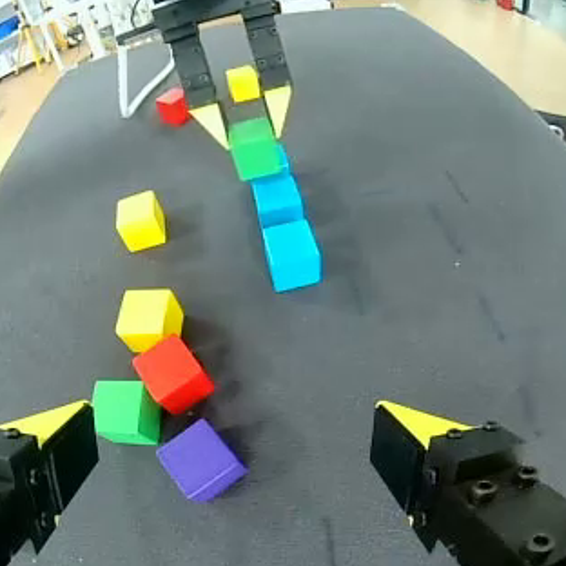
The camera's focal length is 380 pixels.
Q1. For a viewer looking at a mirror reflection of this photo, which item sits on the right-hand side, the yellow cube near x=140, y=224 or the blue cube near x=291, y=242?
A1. the yellow cube

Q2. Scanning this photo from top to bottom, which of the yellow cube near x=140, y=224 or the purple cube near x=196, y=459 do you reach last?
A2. the purple cube

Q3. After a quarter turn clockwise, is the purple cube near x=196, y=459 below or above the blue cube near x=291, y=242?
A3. above

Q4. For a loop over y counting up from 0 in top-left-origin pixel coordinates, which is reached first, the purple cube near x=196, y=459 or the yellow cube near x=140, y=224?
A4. the yellow cube

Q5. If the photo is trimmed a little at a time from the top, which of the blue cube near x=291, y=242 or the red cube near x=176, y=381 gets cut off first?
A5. the blue cube

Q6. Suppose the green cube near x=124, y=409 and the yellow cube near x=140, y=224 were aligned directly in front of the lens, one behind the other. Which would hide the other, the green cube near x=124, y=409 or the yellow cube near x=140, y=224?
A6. the green cube

